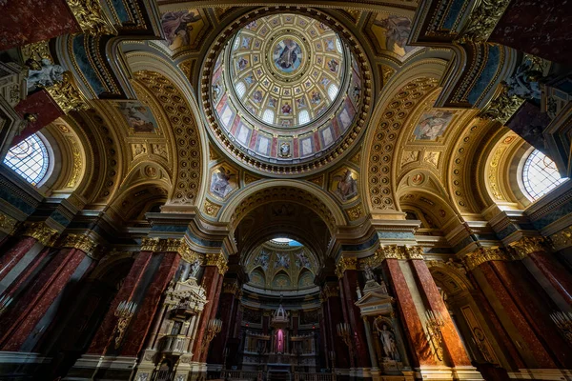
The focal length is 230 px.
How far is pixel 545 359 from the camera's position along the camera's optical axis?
8.25 m

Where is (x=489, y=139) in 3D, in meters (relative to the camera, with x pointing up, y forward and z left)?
(2.83, 12.60, -11.31)

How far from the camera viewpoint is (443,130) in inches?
512

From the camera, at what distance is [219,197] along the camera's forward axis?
15.1 meters

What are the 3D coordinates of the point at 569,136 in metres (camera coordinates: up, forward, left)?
(1.09, 4.61, -5.76)

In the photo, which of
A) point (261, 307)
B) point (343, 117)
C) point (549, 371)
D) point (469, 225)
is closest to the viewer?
point (549, 371)

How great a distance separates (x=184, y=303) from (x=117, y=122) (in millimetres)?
10360

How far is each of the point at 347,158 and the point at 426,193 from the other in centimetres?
545

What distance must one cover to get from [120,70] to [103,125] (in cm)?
825

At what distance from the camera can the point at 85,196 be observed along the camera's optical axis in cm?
1281

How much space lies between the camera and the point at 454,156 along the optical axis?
43.9 ft

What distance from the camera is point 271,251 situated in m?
30.7

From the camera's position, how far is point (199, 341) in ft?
34.2

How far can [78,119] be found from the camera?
40.3ft

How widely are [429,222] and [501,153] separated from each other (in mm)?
5475

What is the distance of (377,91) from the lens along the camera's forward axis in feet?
39.2

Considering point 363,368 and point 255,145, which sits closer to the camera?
point 363,368

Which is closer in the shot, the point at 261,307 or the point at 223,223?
the point at 223,223

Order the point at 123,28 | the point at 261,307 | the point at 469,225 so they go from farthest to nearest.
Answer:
1. the point at 261,307
2. the point at 469,225
3. the point at 123,28

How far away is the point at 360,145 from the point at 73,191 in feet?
54.0

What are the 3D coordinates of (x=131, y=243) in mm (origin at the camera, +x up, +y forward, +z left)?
(-3102, 13297, 9083)

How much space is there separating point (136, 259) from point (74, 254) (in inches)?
115

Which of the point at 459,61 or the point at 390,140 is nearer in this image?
the point at 459,61
